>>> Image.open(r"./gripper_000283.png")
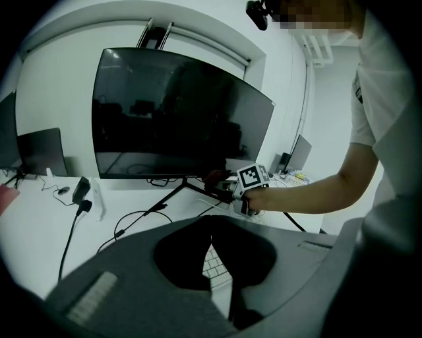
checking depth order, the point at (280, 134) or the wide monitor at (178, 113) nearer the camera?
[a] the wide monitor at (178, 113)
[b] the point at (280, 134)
a
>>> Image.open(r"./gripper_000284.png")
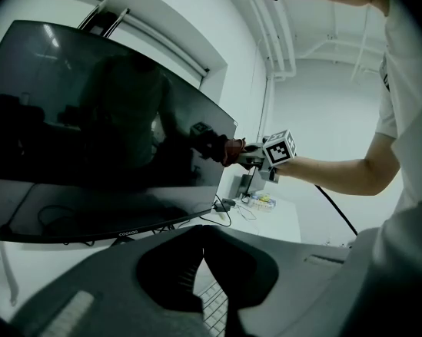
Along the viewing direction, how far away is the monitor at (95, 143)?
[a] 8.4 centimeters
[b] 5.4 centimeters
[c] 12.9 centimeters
c
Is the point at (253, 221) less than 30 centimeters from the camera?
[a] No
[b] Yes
a
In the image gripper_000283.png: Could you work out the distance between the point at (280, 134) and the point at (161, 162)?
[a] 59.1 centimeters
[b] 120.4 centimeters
b
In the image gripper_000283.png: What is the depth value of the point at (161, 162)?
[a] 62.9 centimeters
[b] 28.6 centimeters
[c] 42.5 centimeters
b
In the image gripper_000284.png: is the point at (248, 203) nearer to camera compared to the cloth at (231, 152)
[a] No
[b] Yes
a
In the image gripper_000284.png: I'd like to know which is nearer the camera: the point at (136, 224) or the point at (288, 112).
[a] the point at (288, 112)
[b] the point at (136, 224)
b
